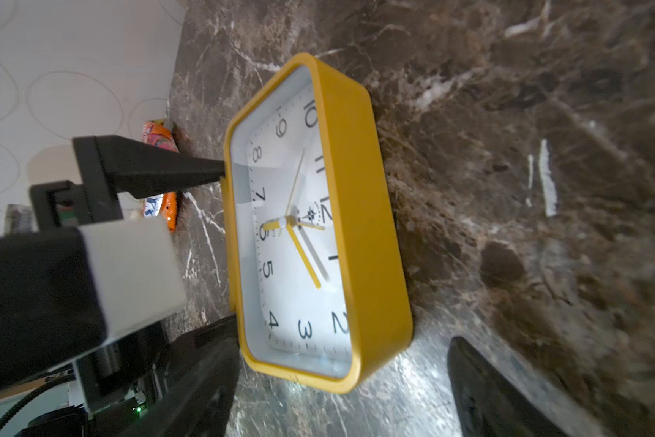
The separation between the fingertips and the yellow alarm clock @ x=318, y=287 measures 4 cm.
